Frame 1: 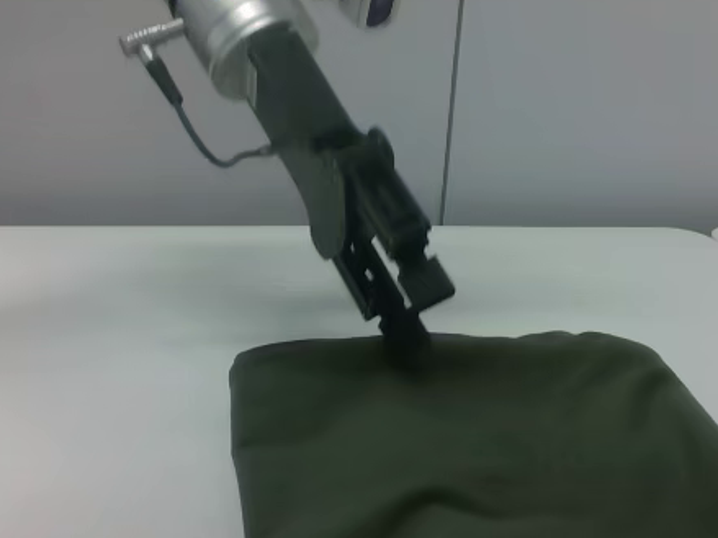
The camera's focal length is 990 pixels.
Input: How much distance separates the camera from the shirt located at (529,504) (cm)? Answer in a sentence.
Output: Along the camera's viewing axis, the shirt located at (529,504) is 40.8 centimeters out.
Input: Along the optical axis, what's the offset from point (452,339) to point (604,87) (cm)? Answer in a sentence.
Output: The additional distance from the camera to point (604,87), beyond point (452,339), is 26.8 centimeters.
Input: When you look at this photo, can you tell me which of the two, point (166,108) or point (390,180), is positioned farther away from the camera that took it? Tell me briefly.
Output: For point (166,108) versus point (390,180), the deeper object is point (166,108).
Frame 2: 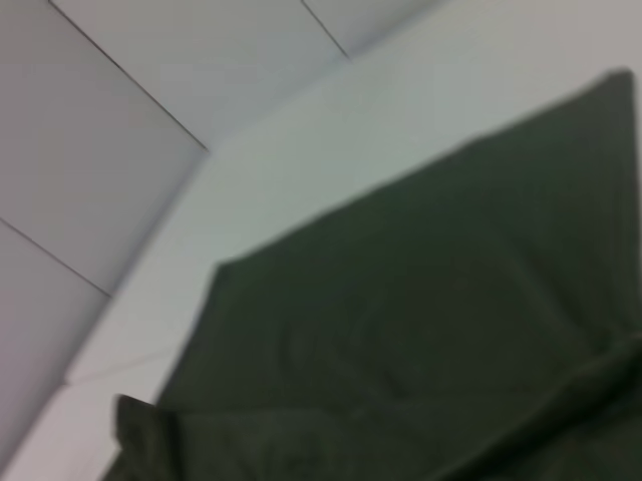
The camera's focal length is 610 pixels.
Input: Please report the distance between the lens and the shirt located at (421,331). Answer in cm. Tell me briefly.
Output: The depth of the shirt located at (421,331) is 45.1 centimeters.
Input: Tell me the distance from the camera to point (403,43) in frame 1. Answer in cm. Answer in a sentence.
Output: The range from the camera to point (403,43) in frame 1 is 80.2 centimeters.
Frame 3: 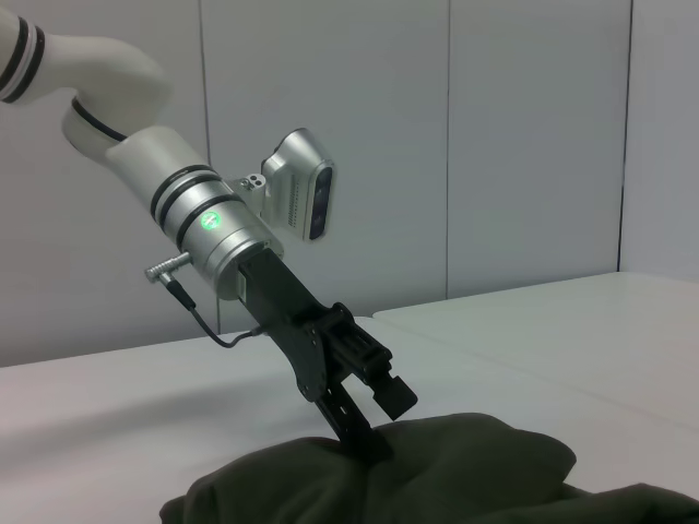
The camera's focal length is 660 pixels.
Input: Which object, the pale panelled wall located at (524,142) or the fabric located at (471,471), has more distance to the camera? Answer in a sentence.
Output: Between the fabric located at (471,471) and the pale panelled wall located at (524,142), the one that lies farther from the camera is the pale panelled wall.
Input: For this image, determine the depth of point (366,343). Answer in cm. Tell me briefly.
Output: Measured from the camera, point (366,343) is 42.3 centimeters away.
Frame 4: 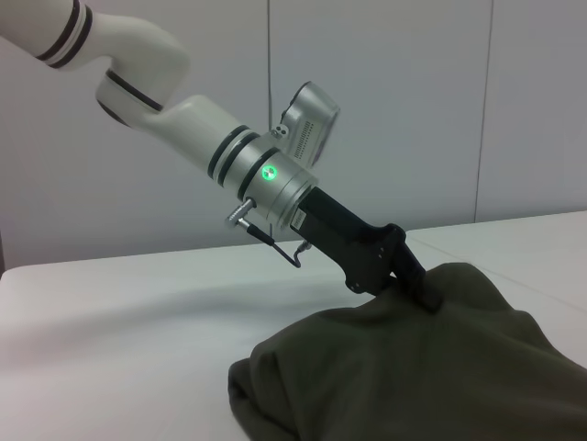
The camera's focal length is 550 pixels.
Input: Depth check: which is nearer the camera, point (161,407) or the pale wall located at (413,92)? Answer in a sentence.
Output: Between point (161,407) and the pale wall located at (413,92), the lens is nearest to point (161,407).
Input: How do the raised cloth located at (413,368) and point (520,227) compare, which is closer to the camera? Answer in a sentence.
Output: Of the raised cloth located at (413,368) and point (520,227), nearest the camera position is the raised cloth located at (413,368).
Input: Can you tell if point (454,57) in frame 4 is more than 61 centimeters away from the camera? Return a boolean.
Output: true
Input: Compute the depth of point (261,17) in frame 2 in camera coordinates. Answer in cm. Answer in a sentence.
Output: The distance between the lens and point (261,17) in frame 2 is 102.8 centimeters.
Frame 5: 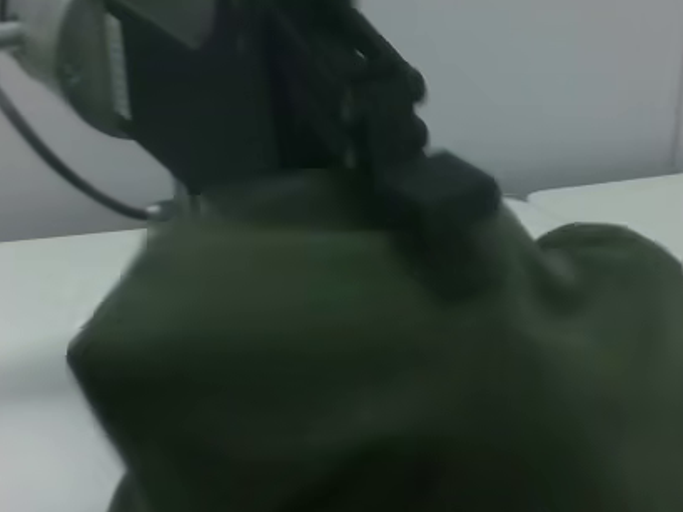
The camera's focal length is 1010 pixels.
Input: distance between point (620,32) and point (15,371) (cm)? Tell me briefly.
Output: Going straight from point (620,32) to point (15,371) covers 63.0 centimeters.
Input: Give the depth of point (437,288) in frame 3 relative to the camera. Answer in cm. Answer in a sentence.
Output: From the lens, point (437,288) in frame 3 is about 111.1 centimeters away.
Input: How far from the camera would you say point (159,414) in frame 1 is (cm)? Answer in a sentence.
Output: Point (159,414) in frame 1 has a depth from the camera of 48.3 centimeters.
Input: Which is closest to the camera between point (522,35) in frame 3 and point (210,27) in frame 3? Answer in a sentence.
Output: Weighing point (522,35) in frame 3 against point (210,27) in frame 3 for camera distance, the nearer is point (210,27) in frame 3.
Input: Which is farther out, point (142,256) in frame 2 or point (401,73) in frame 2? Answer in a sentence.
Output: Depth comparison of point (142,256) in frame 2 and point (401,73) in frame 2: the farther is point (142,256) in frame 2.
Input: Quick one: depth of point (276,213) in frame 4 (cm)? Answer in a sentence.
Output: Along the camera's viewing axis, point (276,213) in frame 4 is 50.0 centimeters out.
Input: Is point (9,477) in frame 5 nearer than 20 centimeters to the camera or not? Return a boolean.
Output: false
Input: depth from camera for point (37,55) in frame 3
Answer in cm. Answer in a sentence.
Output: Seen from the camera, point (37,55) in frame 3 lies at a depth of 45.7 centimeters.
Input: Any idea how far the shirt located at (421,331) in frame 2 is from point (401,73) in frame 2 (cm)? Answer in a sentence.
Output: From the shirt located at (421,331) in frame 2 to point (401,73) in frame 2 it is 48.6 centimeters.
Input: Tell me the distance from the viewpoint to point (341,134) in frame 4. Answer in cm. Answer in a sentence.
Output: The range from the camera to point (341,134) in frame 4 is 92.5 centimeters.
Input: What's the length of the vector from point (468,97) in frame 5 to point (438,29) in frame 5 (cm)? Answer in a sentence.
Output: From point (468,97) in frame 5 to point (438,29) in frame 5 it is 6.7 centimeters.
